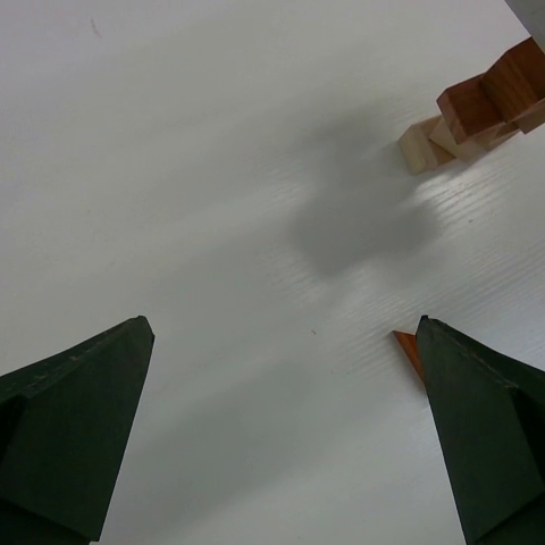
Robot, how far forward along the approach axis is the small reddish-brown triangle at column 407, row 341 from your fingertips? That'd be 83 mm.
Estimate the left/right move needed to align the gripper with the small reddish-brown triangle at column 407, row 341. 82 mm right, roughly.
